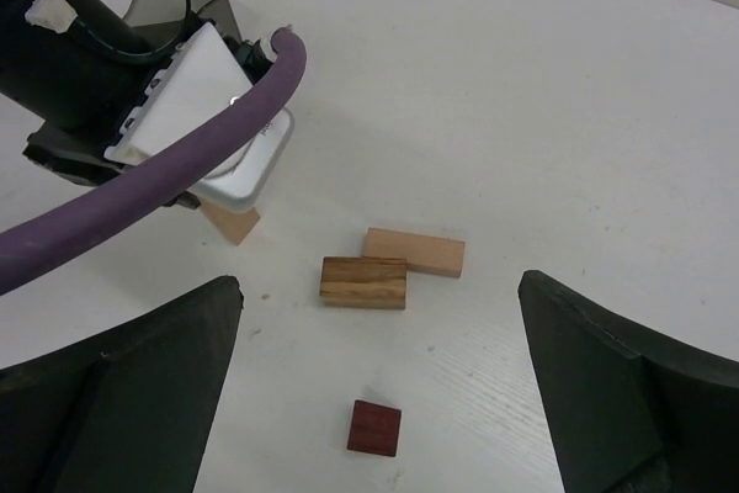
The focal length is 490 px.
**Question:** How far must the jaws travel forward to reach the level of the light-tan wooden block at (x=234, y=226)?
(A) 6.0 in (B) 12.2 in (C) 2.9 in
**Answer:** A

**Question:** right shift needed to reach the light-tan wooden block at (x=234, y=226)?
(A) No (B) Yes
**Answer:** A

